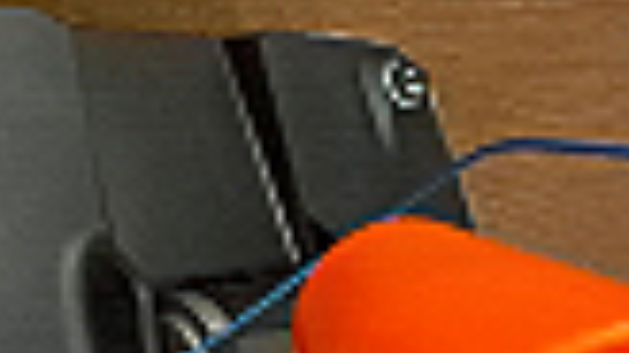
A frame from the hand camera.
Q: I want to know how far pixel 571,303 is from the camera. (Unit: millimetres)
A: roughly 120 millimetres
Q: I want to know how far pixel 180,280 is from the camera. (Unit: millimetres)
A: roughly 554 millimetres
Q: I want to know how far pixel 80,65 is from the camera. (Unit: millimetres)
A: roughly 586 millimetres
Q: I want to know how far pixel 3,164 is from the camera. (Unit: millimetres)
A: roughly 463 millimetres
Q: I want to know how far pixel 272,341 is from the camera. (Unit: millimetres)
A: roughly 422 millimetres
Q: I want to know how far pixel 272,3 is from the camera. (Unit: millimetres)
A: roughly 955 millimetres
